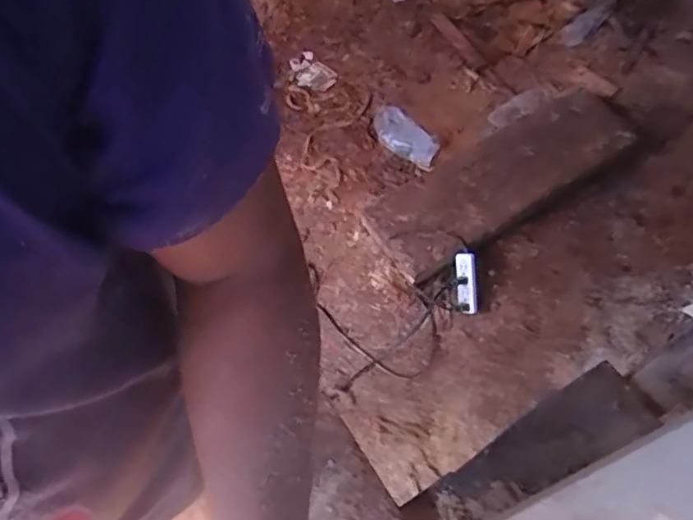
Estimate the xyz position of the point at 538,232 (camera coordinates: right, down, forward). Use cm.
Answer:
(47.9, -6.8, 152.9)

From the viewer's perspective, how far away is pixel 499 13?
1.911 metres

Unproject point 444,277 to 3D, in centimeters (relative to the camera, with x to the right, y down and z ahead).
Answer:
(23.5, 4.3, 145.7)

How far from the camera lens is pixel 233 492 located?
317 millimetres

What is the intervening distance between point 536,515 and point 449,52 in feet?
5.298

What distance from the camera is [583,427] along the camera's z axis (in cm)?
54.8

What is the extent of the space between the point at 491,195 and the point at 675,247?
0.488m

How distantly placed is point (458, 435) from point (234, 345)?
3.574 ft

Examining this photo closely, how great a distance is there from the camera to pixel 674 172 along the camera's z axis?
5.802 feet

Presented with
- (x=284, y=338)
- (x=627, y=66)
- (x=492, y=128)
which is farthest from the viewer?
(x=627, y=66)

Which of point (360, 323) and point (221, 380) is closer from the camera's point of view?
point (221, 380)

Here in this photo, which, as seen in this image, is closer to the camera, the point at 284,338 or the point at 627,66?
the point at 284,338

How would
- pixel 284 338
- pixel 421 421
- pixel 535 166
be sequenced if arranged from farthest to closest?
pixel 535 166 > pixel 421 421 > pixel 284 338

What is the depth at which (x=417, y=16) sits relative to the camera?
6.179 ft

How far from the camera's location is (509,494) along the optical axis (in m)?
0.515

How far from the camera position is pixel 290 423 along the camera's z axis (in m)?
0.326

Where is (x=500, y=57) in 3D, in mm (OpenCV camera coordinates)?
(457, -604, 1815)

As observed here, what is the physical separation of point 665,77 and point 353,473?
1903mm

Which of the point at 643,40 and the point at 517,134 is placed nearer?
the point at 517,134

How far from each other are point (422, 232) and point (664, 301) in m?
0.590

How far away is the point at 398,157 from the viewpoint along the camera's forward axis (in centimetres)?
161.1

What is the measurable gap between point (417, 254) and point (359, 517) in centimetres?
95.8

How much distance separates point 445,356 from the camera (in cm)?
140.6
